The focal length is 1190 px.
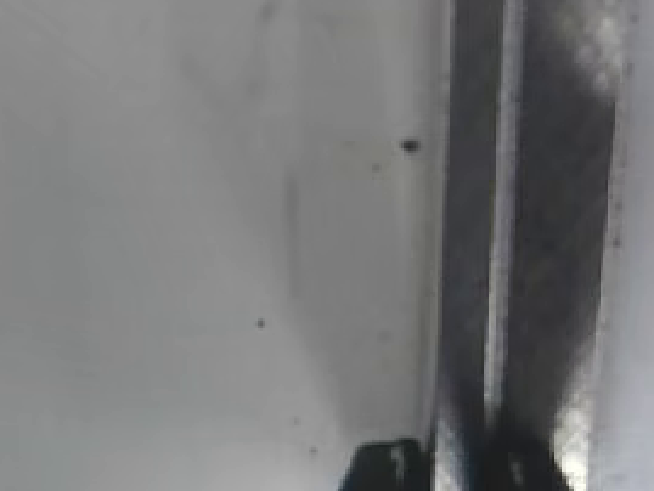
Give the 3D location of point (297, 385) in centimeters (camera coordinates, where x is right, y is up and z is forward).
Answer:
(-0.3, -1.4, 12.4)

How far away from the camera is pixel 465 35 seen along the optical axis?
0.361 ft

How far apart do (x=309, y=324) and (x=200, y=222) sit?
0.051 ft

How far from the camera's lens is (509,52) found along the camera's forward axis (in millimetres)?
110

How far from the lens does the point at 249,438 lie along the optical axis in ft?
0.409

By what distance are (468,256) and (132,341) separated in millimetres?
34

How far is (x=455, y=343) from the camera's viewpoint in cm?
11.9

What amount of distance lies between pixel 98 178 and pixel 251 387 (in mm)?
26

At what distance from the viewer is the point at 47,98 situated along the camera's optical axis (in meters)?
0.112

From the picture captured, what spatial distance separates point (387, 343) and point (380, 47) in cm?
3.0

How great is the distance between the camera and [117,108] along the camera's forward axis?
0.367 ft

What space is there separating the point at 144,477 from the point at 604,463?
4.7 cm

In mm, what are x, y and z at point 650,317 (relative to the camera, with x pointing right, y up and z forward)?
(32, -7, 117)

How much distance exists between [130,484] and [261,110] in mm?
41

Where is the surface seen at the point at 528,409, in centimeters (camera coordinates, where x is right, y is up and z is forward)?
(2.0, -1.7, 12.1)

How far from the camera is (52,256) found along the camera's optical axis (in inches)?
4.62

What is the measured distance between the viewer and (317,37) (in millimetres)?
112

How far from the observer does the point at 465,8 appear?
109mm
